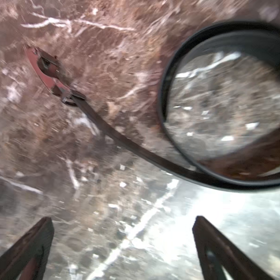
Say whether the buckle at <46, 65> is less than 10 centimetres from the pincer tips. No
